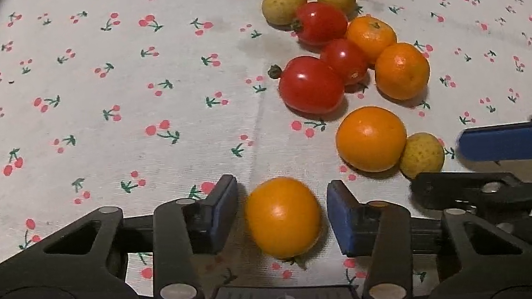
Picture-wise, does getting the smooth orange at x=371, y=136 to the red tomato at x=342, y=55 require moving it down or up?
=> up
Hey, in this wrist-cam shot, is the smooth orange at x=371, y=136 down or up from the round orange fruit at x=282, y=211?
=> up
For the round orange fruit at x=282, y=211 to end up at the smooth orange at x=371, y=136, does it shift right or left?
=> right
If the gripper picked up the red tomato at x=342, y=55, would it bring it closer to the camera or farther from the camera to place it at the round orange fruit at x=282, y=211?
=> closer
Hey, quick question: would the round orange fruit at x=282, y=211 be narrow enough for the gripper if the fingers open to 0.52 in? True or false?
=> false
